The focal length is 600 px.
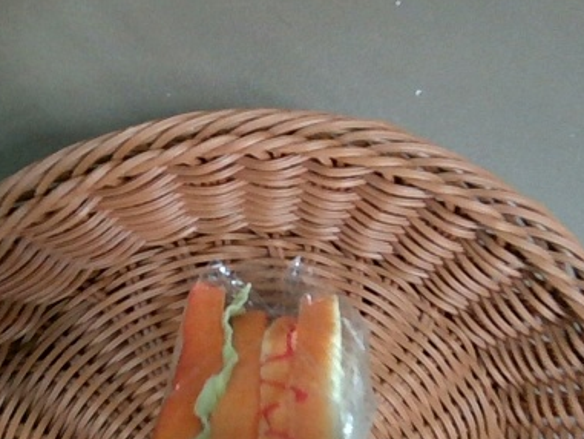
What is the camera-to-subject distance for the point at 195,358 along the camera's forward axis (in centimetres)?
16.5

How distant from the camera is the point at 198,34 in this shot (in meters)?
0.233

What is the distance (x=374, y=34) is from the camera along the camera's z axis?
0.247 meters

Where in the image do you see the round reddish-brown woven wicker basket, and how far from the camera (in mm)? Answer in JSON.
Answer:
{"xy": [249, 272], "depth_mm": 219}

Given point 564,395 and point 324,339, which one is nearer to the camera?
point 324,339

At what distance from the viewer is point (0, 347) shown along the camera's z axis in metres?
0.200

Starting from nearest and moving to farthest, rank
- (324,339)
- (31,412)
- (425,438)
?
(324,339) → (31,412) → (425,438)

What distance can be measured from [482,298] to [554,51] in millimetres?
114

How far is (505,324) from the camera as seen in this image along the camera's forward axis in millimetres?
221

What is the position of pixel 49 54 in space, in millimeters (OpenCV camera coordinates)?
(-91, -62, 221)

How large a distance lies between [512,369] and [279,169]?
0.390 ft

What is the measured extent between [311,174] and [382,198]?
0.025m

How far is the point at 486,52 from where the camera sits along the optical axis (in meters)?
0.256

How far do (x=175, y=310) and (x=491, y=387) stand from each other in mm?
127

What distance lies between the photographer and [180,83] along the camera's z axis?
23.1 centimetres

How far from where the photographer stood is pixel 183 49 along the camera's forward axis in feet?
0.759

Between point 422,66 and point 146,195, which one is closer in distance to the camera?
point 146,195

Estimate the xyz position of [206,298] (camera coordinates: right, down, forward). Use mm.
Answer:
(-28, 26, 190)
